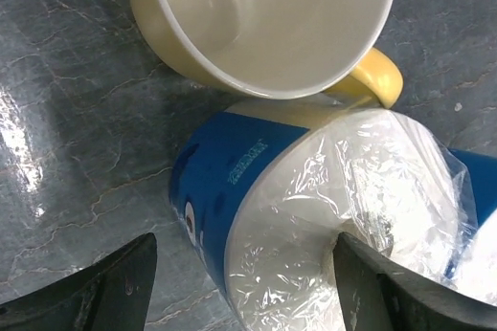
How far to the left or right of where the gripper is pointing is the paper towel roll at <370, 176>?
right by 4.6 cm
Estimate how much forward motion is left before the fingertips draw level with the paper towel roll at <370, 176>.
approximately 1.2 cm
